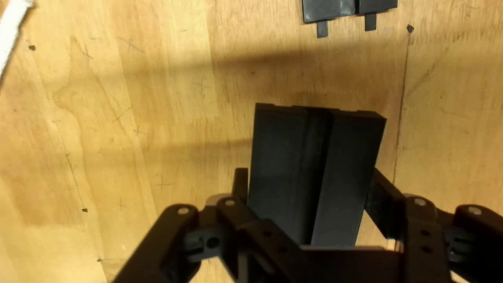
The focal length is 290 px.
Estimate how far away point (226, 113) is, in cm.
25.4
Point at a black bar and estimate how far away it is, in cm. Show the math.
Location: (357, 131)
Edges: (323, 175), (369, 183)
Apparent size = √((369 − 323)² + (183 − 175)²) = 47 px
True size ≈ 2.4 cm
Depth = focal length × true size / apparent size = 290 × 2.4 / 47 = 14.8 cm
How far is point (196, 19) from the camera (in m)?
0.229
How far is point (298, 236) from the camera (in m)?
0.158
